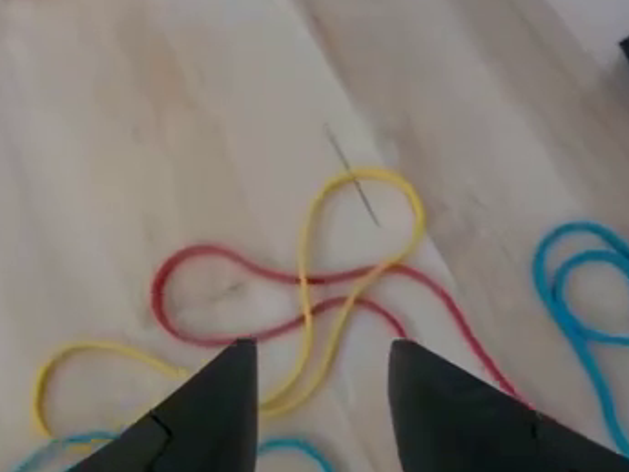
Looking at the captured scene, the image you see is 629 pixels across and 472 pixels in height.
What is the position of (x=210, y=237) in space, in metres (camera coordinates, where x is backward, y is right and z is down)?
(-0.182, -0.032, 0.001)

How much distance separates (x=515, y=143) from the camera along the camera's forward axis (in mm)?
186

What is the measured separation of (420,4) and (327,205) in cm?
7.6

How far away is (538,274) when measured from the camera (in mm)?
174

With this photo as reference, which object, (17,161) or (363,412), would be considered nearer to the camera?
(363,412)

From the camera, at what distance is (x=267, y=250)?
0.18 meters

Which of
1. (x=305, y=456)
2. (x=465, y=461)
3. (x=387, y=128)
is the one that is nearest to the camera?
(x=465, y=461)

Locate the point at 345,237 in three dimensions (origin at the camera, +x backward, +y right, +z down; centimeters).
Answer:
(-18.0, 0.9, 0.1)

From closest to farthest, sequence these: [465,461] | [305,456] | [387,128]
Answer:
[465,461] < [305,456] < [387,128]

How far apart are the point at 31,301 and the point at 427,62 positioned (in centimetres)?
14.7

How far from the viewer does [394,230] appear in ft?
0.59

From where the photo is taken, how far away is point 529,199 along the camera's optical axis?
181 millimetres

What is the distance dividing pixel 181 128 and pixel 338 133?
5.1 centimetres

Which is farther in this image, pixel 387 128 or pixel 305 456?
pixel 387 128

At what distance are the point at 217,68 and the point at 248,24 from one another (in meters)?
0.02

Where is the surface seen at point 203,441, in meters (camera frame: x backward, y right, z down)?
(-0.066, -0.013, 0.024)

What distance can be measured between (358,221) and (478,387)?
0.328 feet

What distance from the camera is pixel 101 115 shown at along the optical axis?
196 millimetres

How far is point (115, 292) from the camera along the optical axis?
0.586ft

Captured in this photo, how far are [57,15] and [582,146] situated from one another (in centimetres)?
18.1

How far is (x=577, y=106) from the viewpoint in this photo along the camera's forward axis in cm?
18.9

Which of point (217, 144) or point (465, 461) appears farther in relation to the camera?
point (217, 144)

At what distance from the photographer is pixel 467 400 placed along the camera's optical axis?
80mm
